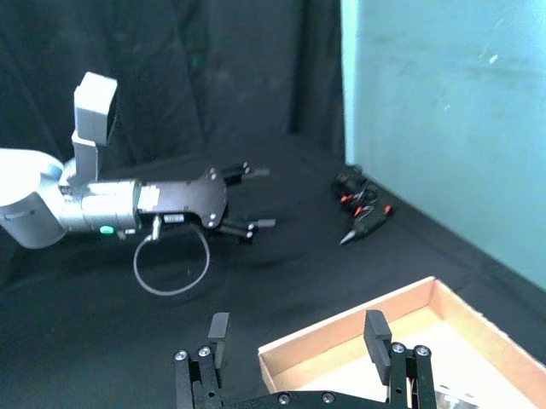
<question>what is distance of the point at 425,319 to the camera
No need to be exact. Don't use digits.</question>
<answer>thirty-six centimetres</answer>
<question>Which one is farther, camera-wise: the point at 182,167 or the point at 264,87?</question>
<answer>the point at 264,87</answer>
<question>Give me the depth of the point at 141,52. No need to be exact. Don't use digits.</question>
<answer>seventy-two centimetres</answer>
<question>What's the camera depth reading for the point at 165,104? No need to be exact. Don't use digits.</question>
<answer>seventy-nine centimetres</answer>
